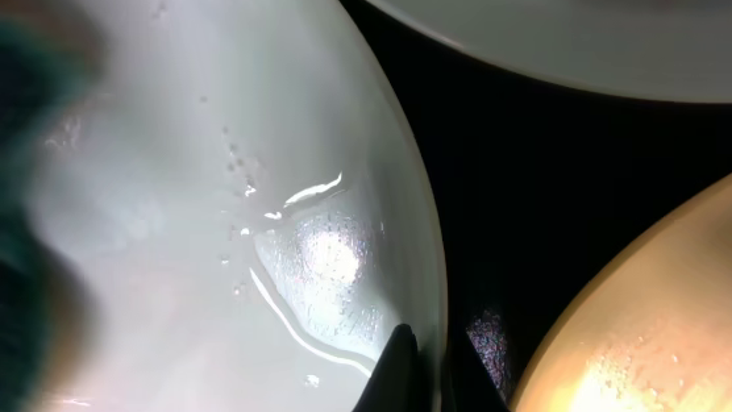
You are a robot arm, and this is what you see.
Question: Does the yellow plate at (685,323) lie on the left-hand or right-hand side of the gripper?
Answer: Right.

